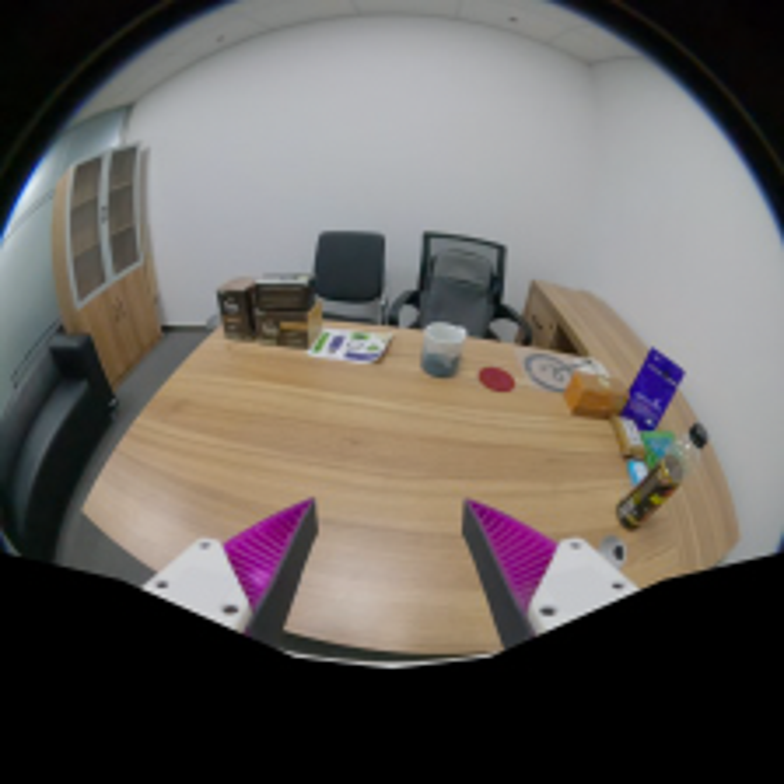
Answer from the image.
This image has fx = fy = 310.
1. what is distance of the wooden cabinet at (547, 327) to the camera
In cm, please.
119.9 centimetres
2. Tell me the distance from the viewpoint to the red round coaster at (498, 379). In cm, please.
68.5 centimetres
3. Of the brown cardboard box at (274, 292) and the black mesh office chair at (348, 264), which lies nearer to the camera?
the brown cardboard box
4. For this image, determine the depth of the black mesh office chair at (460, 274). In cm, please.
128.1 centimetres
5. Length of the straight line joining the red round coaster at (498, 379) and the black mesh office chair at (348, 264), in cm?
118.4 centimetres
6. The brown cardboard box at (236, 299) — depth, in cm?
65.4 centimetres
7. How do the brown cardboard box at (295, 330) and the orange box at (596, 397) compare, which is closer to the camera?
the orange box
